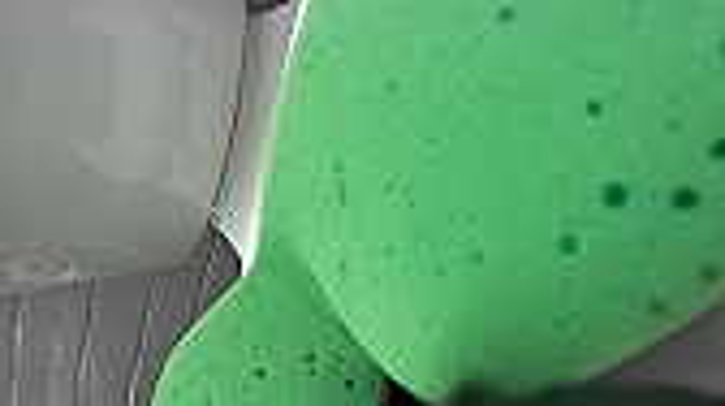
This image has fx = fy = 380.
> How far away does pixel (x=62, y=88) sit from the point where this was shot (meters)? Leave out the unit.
0.271
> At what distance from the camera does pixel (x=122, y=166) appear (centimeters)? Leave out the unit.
31.4
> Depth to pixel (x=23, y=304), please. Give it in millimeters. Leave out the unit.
493
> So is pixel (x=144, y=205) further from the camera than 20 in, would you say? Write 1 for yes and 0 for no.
0
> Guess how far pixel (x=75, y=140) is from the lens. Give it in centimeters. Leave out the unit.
28.8
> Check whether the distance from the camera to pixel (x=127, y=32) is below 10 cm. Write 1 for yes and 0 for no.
0
